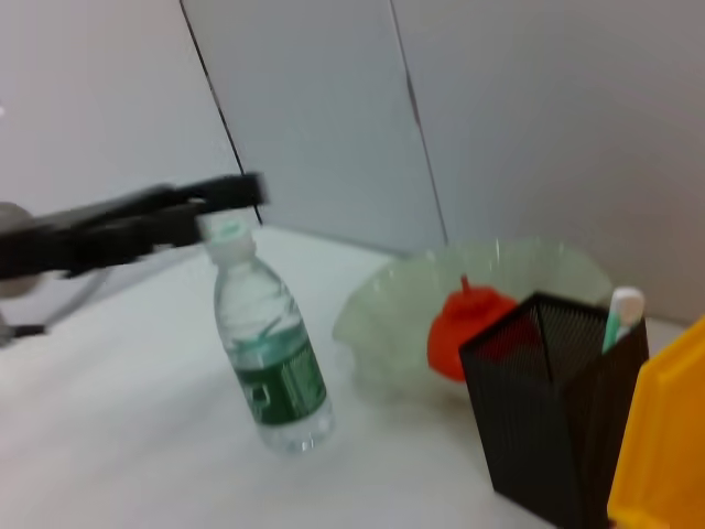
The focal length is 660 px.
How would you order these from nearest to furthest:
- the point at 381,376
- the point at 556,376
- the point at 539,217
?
the point at 556,376 → the point at 381,376 → the point at 539,217

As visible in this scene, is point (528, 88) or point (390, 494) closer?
point (390, 494)

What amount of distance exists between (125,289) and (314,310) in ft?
1.159

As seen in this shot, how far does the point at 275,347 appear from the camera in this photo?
0.468 meters

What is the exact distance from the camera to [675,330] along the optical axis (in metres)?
0.524

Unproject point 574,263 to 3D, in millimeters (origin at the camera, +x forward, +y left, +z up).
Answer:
(557, -178, 2)

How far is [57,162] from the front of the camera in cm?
85.6

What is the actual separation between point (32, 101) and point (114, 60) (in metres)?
0.114

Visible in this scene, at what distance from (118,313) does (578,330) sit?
0.642 meters

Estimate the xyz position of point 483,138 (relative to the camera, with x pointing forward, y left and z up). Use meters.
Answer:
(0.603, -0.111, 0.115)

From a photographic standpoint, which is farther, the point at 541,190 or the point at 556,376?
the point at 541,190

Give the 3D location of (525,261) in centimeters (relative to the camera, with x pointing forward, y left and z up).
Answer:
(59.9, -14.9, 0.4)

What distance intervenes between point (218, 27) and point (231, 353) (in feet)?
1.774

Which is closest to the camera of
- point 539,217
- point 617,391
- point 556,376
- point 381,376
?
point 617,391

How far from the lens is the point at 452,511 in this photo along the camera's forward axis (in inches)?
16.37

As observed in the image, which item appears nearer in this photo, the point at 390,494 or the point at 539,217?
the point at 390,494

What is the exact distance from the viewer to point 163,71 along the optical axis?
0.906 meters

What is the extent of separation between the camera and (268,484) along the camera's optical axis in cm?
48.5

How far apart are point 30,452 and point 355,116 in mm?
461

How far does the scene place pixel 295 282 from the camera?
2.628ft

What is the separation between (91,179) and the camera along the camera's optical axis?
0.884 m

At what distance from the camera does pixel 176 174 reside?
0.950 meters

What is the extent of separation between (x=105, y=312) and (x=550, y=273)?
1.912 feet
